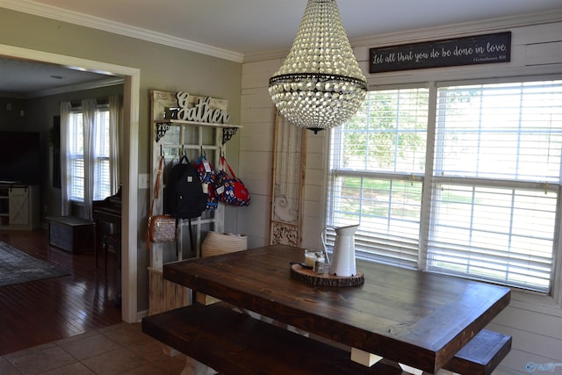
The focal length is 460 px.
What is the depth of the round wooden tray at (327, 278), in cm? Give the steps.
Edges: (290, 271), (364, 282)
Real size ≈ 38.4 cm
Apparent size = √((364 - 290)² + (282 - 271)²) = 75 px
Depth = focal length × real size / apparent size = 460 × 38.4 / 75 = 235.5 cm
